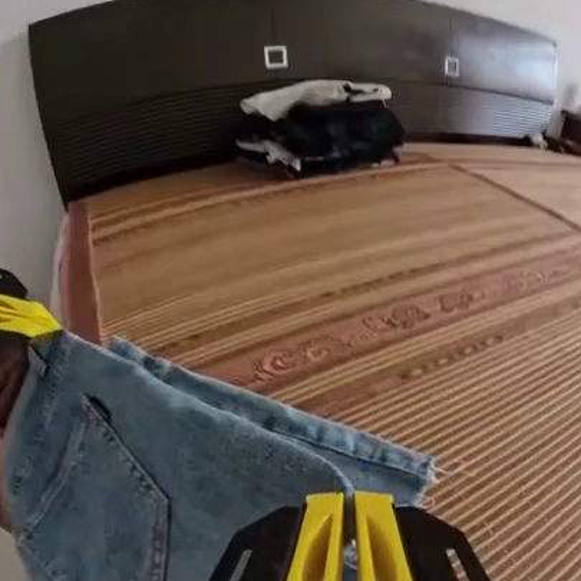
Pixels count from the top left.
Q: Please compute the straight-line distance between pixel (x=231, y=114) and pixel (x=116, y=317).
A. 0.8ft
B. 7.3ft
C. 3.4ft
D. 1.6ft
A: C. 3.4ft
Q: Give me the depth of pixel (x=522, y=499).
A. 1.1ft
B. 1.8ft
C. 0.6ft
A: A. 1.1ft
Q: Depth to pixel (x=567, y=478), please.
A. 0.6ft
B. 1.1ft
A: B. 1.1ft
